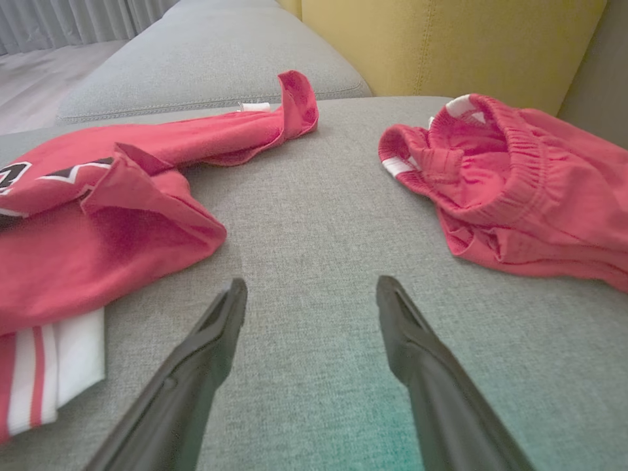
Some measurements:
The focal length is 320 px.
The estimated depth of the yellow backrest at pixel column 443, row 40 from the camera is 48.8 centimeters.
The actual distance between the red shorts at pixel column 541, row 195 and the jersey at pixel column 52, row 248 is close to 22.7 centimeters.
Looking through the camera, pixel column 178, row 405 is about 6.3 centimeters away.
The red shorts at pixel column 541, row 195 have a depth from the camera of 15.0 centimeters.
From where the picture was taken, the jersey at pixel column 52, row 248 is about 14.4 centimeters away.
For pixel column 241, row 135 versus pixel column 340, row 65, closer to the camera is pixel column 241, row 135.
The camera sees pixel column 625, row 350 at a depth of 13.8 centimeters.
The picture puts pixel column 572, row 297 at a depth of 15.9 centimeters.
